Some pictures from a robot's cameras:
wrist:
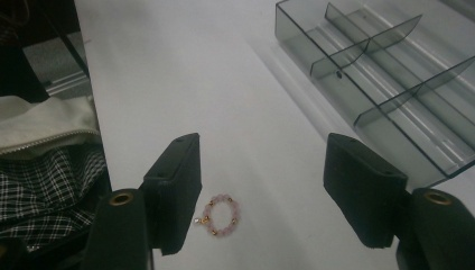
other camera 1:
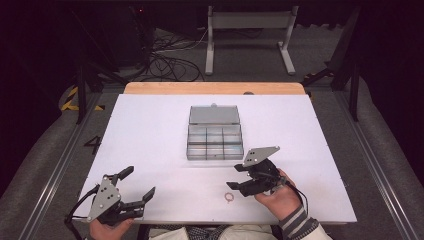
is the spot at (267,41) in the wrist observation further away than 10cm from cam Yes
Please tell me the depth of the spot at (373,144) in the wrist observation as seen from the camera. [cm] 18.3cm
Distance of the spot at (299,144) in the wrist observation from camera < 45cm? Yes
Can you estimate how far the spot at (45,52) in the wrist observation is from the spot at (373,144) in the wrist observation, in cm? 168.9cm
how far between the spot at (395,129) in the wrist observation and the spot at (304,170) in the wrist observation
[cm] 6.6cm
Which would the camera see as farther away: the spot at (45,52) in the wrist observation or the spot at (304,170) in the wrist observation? The spot at (45,52) in the wrist observation
